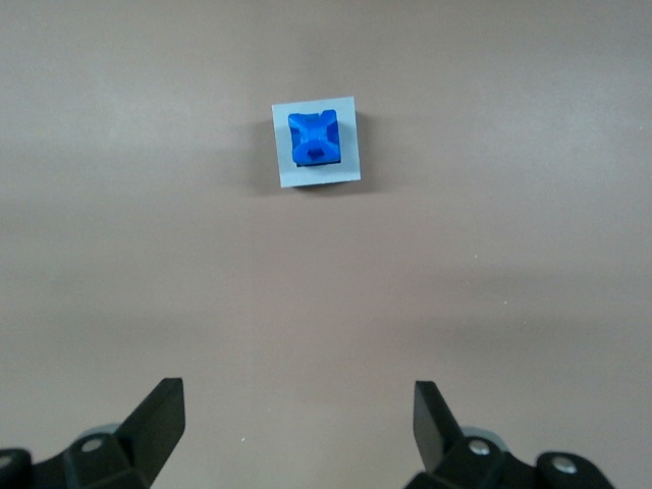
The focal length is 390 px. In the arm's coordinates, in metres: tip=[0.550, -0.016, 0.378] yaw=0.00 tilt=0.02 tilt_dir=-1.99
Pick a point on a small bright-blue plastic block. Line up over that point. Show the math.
Small bright-blue plastic block: pixel (316, 134)
Spot straight below the gripper: (327, 242)
Error right in the image ≈ -0.006 m
Error up in the image ≈ 0.128 m
Image right, in the arm's axes = (cos(yaw), sin(yaw)) = (cos(0.00), sin(0.00)) = (1.000, 0.000)
Image up, in the arm's axes = (-sin(yaw), cos(yaw)) = (0.000, 1.000)
Move = error right * image right + error up * image up = -0.006 * (1.000, 0.000) + 0.128 * (0.000, 1.000) = (-0.006, 0.128) m
New position = tip + move = (0.550, -0.016) + (-0.006, 0.128) = (0.544, 0.112) m
Length of the move = sqrt((-0.006)^2 + 0.128^2) = 0.128 m
Already lined up (within 0.02 m)? 0.128 >= 0.02, so no
